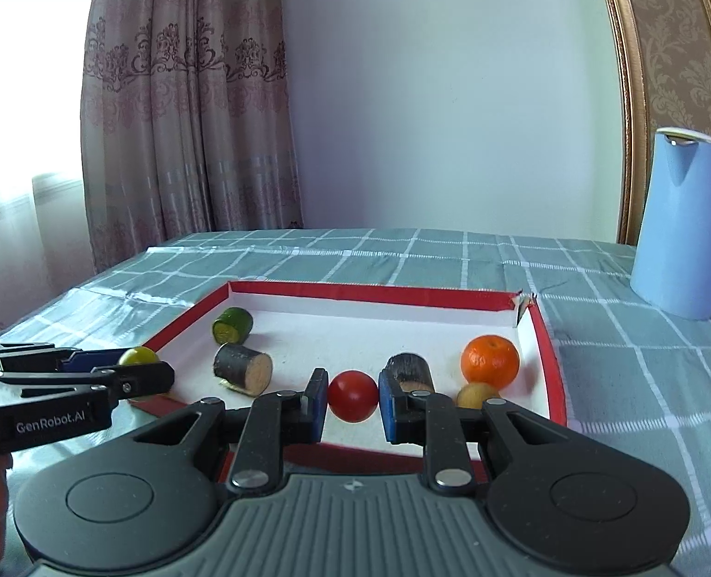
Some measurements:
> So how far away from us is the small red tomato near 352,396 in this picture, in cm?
12.2 cm, roughly.
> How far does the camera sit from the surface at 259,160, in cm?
I'd say 126.1 cm.
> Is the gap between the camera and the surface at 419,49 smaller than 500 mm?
Nope.
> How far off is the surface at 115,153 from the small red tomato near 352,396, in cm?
The distance is about 109.4 cm.
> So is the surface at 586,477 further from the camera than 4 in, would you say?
Nope.
